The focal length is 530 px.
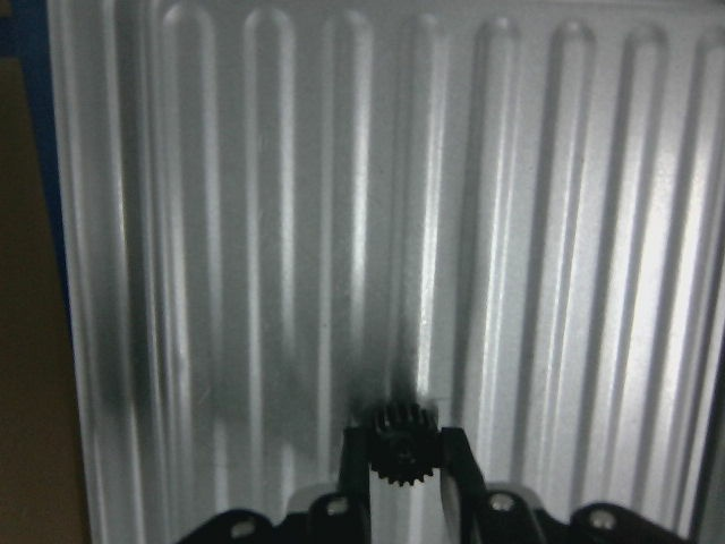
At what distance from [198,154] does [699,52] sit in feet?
0.45

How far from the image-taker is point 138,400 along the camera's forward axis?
0.15 meters

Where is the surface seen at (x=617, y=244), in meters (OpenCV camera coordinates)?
(0.072, -0.008, 0.151)

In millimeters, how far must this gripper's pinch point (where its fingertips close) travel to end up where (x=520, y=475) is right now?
37

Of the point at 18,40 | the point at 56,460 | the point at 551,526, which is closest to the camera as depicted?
the point at 551,526

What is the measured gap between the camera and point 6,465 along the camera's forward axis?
0.510 ft

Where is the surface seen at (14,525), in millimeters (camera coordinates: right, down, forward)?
(-107, 77, 159)

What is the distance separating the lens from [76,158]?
0.14 meters

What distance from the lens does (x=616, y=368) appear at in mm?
158

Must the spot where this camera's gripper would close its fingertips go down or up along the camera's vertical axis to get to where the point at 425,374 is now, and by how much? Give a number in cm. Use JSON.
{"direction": "up", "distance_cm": 2.7}

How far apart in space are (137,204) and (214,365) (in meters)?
0.05

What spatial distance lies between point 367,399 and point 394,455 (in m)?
0.02

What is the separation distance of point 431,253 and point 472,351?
0.106 feet

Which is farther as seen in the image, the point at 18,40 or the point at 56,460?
the point at 56,460

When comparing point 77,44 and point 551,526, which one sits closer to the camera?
point 551,526

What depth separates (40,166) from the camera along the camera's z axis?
140 mm

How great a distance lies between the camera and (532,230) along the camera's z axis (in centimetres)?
14.9

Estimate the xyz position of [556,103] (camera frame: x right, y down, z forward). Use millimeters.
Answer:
(52, -46, 142)

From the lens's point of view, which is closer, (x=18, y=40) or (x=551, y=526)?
(x=551, y=526)

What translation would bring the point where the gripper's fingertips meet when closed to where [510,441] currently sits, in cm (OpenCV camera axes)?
(3.3, -0.6, 0.1)

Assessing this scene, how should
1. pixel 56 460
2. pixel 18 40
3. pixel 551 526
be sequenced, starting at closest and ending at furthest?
1. pixel 551 526
2. pixel 18 40
3. pixel 56 460

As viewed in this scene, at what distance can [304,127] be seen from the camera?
140 millimetres

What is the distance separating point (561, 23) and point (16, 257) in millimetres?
160

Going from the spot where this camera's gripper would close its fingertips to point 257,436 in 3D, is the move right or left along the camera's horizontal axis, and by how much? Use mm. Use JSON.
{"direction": "left", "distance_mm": 44}

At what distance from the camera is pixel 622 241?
15.1 cm

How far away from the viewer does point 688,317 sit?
156 millimetres
